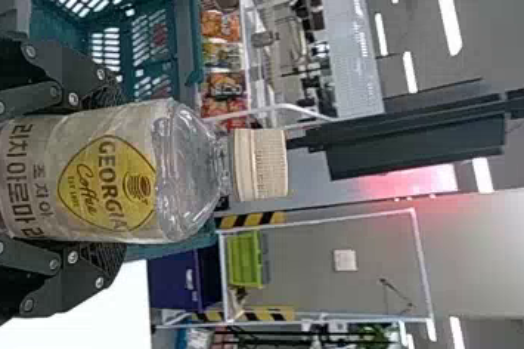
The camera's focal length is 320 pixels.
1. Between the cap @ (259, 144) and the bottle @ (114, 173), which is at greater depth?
the cap
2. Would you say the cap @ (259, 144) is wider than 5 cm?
no
